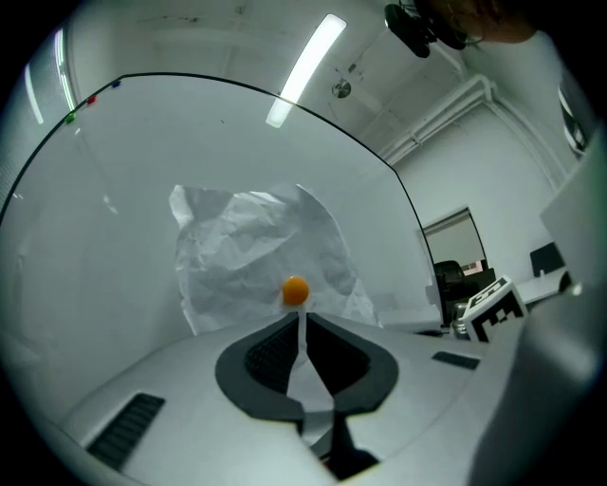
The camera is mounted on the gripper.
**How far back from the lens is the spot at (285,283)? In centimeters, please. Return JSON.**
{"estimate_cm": 14.5}

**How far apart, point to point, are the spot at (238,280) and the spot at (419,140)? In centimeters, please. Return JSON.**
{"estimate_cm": 246.6}

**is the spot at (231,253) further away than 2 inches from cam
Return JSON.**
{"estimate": true}

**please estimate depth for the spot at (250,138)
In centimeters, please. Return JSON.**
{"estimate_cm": 19.8}

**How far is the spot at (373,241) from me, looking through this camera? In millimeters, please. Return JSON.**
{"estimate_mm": 263}

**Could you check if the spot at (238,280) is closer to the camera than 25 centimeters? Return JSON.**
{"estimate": true}

